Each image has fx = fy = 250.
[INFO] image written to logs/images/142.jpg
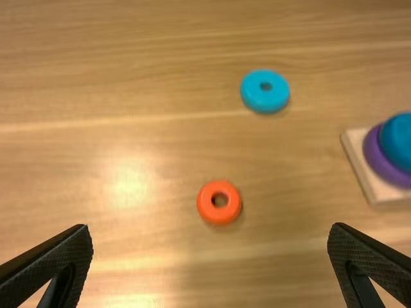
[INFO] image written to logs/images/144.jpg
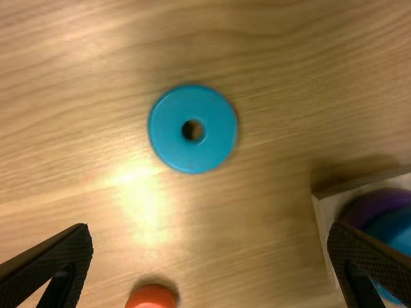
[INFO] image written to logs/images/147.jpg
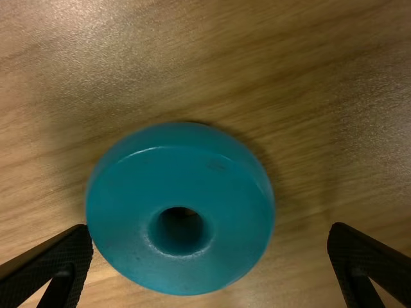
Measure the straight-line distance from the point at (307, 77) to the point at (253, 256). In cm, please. 6.0cm.
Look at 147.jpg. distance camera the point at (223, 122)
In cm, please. 8.4cm.
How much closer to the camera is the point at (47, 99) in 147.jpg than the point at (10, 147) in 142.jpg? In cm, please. 20.3cm.
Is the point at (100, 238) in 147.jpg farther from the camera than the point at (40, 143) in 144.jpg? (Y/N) N.
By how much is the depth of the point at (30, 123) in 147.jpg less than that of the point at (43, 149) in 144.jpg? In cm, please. 10.2cm.
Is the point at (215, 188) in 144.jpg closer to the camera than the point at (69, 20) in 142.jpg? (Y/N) Y.
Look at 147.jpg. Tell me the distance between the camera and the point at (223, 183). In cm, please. 7.1cm.
